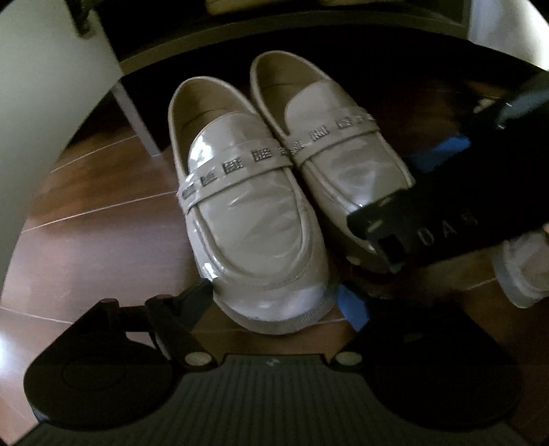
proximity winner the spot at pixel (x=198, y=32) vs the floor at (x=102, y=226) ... spot at pixel (x=198, y=32)
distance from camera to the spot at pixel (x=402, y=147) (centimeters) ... 24
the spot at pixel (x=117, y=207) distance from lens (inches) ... 11
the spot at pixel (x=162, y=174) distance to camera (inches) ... 11
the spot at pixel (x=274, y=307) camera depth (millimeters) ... 140
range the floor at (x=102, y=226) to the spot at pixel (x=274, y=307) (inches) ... 10
